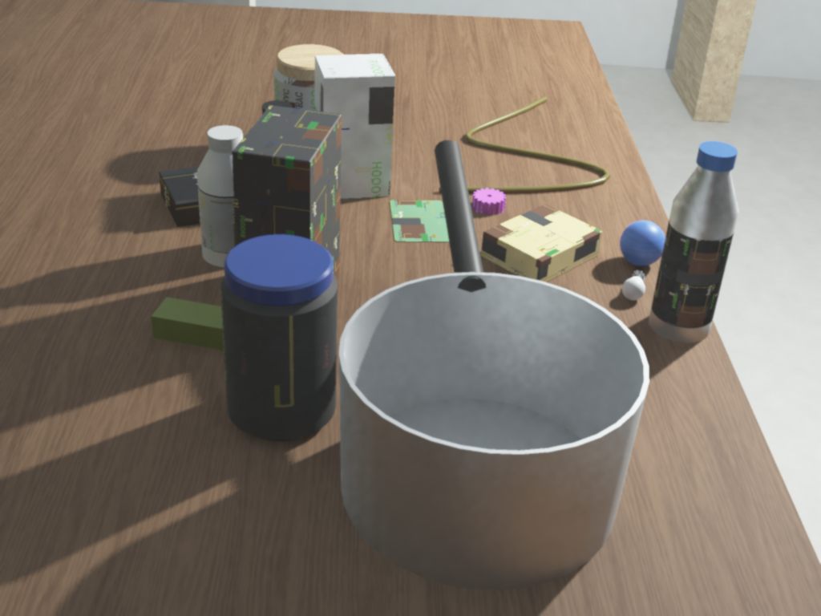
Input: What is the distance between the camera and the card at (418,221) in cm? Digits only.
Output: 108
Input: How far away from the viewer does the bulb at (634,286) sit in cm? Digits only.
Output: 97
Input: Answer this for the image: the block at (188,323) closer to the camera than the spot at (255,250)?
Output: No
Input: Camera distance of the jar at (280,336) in cm? Digits only.
Output: 74
Input: From where this photo was taken, how far away is the spot at (742,136) in cm? Digits only.
Output: 346
